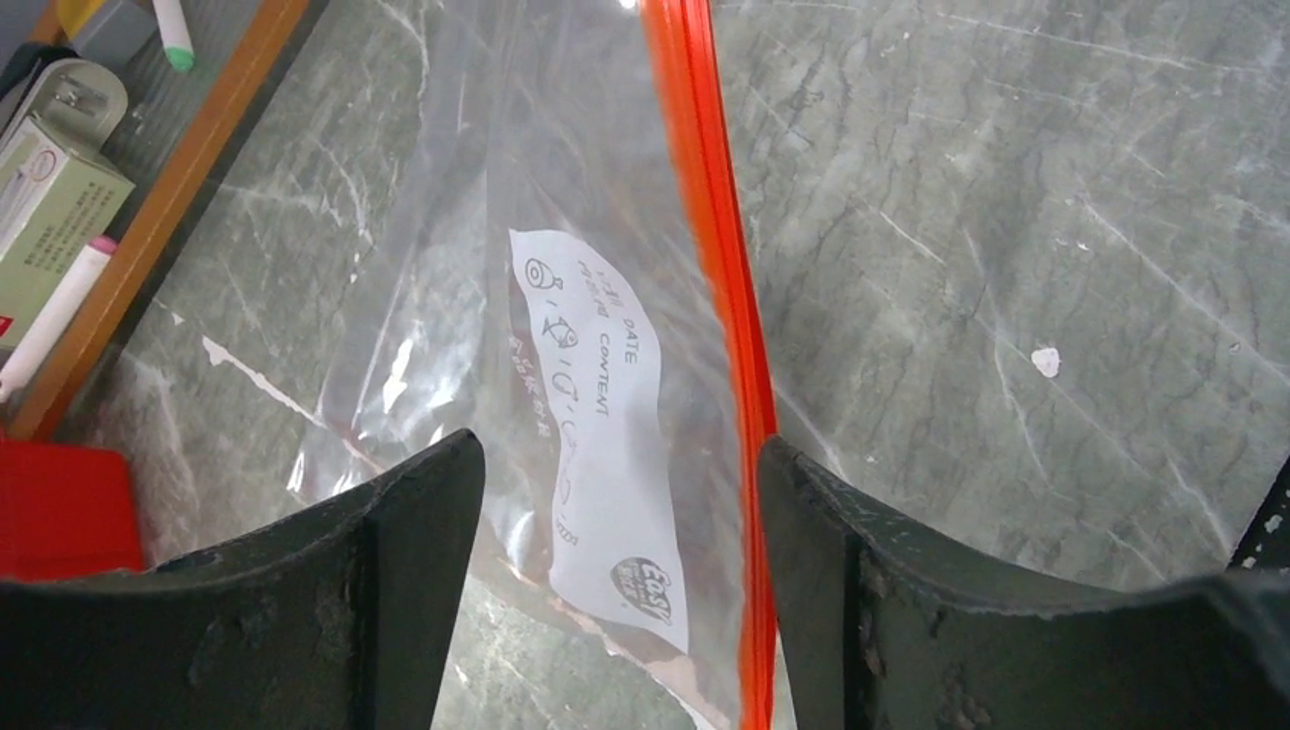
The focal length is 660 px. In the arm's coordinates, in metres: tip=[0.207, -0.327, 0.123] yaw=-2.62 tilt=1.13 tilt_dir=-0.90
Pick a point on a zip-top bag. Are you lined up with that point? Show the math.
Zip-top bag: at (441, 228)
Spot straight below the gripper: (713, 475)
Gap right in the image ≈ -0.131 m
Gap up in the image ≈ 0.118 m
Image right, in the arm's axes = (cos(yaw), sin(yaw)) = (cos(-2.62), sin(-2.62)) = (-0.867, -0.498)
Image up, in the arm's axes = (-sin(yaw), cos(yaw)) = (0.498, -0.867)
Move = gap right × image right + gap up × image up = -0.131 × (-0.867, -0.498) + 0.118 × (0.498, -0.867) = (0.172, -0.037) m
New position = tip + move = (0.207, -0.327) + (0.172, -0.037) = (0.379, -0.364) m
Length of the move = √(0.172² + (-0.037)²) = 0.176 m
Lined up (within 0.02 m)? 0.176 ≥ 0.02, so no
